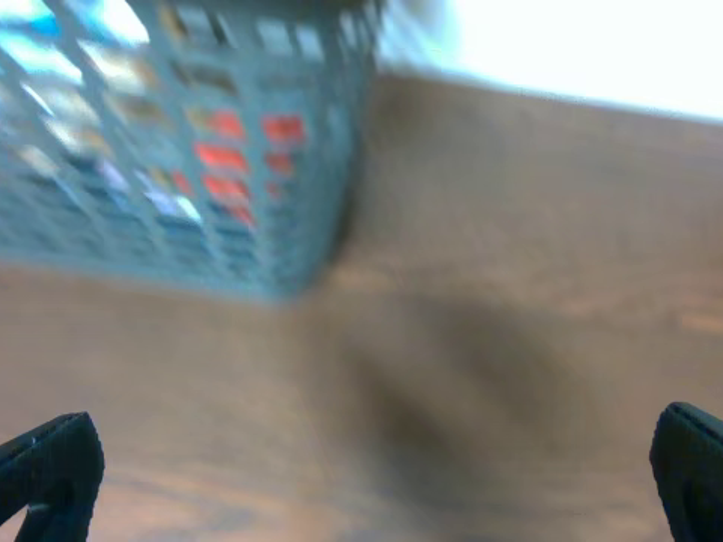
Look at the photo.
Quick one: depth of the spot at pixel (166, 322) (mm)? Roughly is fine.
Somewhere near 380 mm.
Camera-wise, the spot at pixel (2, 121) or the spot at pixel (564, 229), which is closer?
the spot at pixel (2, 121)
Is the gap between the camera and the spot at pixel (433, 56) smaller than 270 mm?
No
